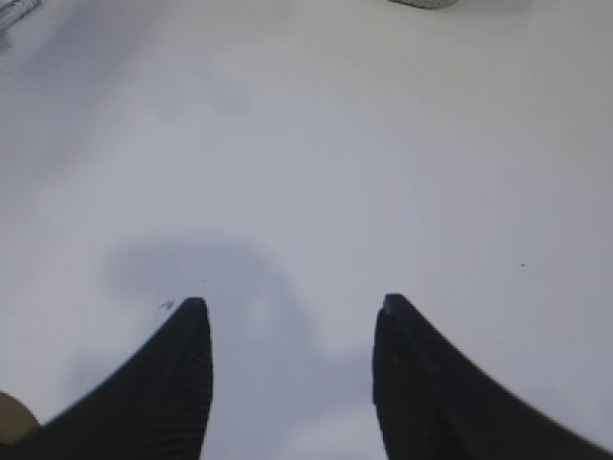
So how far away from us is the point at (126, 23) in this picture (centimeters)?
40.1 centimeters

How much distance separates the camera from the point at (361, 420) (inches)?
11.9 inches

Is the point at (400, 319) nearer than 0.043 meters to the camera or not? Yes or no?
no

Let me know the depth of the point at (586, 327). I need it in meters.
0.340 meters

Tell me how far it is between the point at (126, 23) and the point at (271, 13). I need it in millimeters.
112 millimeters

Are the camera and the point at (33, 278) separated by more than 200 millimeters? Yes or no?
yes

